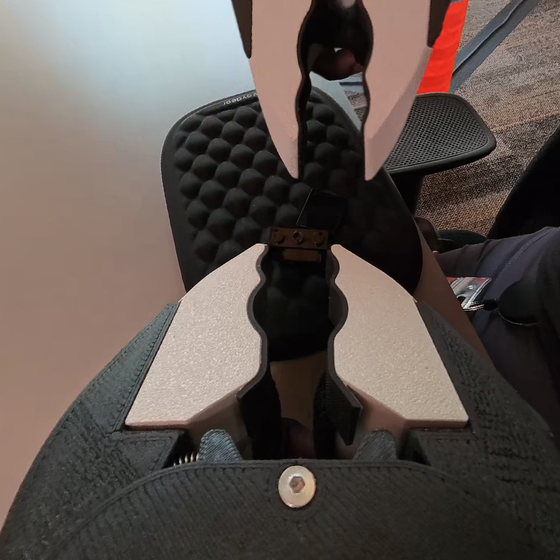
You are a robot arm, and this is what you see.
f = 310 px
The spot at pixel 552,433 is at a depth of 13.6 centimetres.
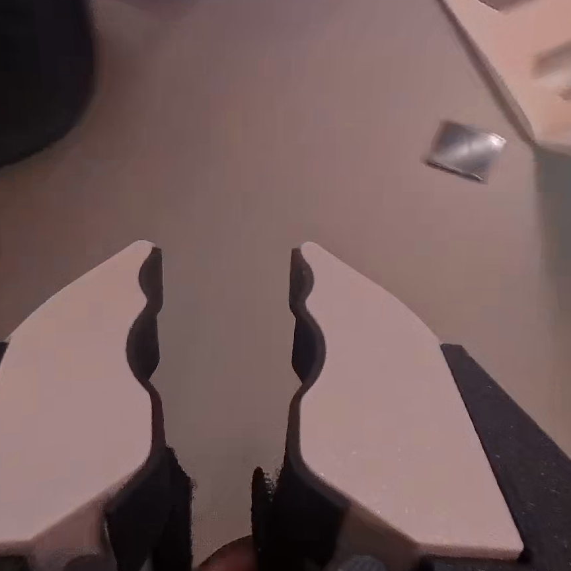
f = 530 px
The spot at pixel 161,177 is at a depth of 23.6 centimetres.
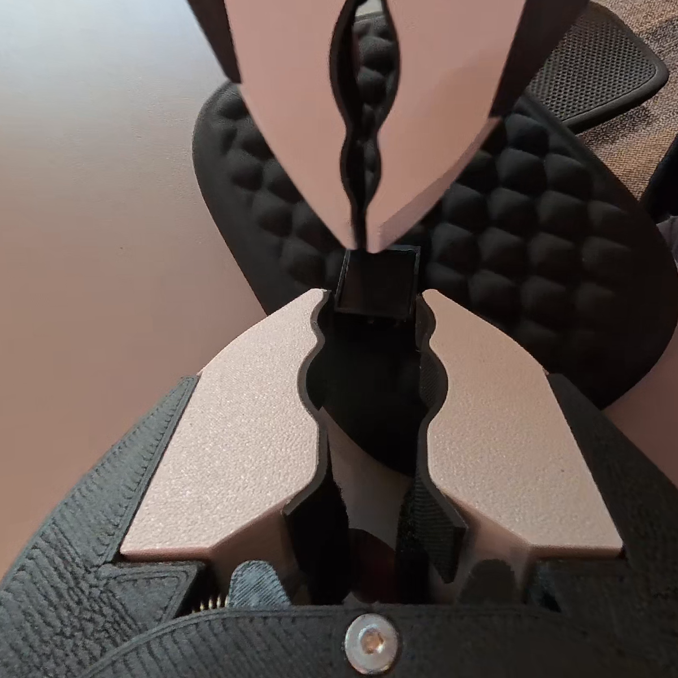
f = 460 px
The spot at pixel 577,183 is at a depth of 14.4 centimetres.
